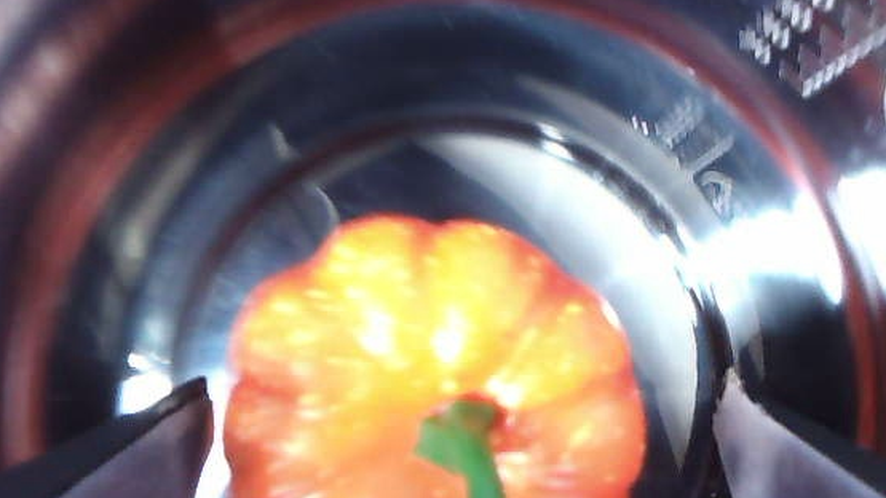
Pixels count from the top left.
tool tip to the pumpkin at pixel [436, 428]: 0.033m
